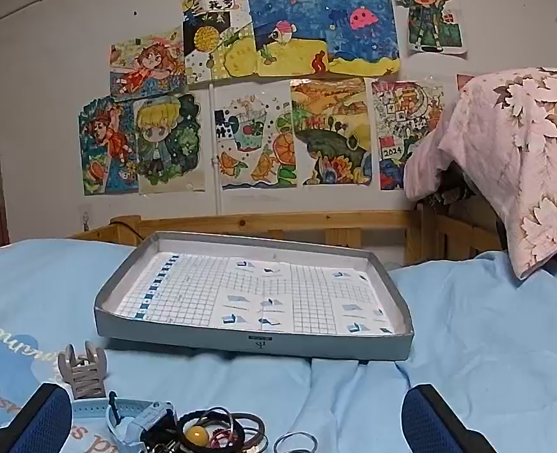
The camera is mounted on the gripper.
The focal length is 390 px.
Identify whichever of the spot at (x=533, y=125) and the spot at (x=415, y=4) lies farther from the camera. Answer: Of the spot at (x=533, y=125) and the spot at (x=415, y=4), the more distant from the viewpoint is the spot at (x=415, y=4).
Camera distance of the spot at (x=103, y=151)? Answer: From the lens, the spot at (x=103, y=151) is about 1376 millimeters away.
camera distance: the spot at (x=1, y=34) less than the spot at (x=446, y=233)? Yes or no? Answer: No
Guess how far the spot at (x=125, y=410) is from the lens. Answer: The spot at (x=125, y=410) has a depth from the camera of 285 millimeters.
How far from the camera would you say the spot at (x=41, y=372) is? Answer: The camera's distance to the spot at (x=41, y=372) comes out to 324 millimeters.
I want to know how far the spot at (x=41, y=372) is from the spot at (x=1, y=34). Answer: In the real scene, the spot at (x=41, y=372) and the spot at (x=1, y=34) are separated by 1804 millimeters, point to point.
